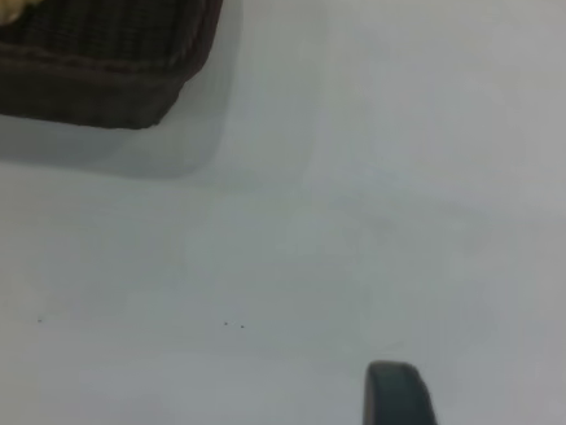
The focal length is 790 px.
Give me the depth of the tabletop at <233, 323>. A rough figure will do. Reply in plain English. 457mm from the camera.
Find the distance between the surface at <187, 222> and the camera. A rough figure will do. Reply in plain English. Approximately 488mm.
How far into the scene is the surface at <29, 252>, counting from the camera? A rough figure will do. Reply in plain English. Looks like 470mm.
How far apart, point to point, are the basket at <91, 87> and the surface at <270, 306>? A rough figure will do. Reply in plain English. Estimated: 163mm.
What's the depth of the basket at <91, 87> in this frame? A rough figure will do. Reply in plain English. Its depth is about 441mm.
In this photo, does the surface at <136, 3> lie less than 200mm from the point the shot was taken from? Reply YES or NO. NO
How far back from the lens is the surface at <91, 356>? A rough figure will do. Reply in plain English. Estimated at 441mm.
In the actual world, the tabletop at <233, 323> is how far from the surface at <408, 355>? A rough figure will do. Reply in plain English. I'd say 102mm.
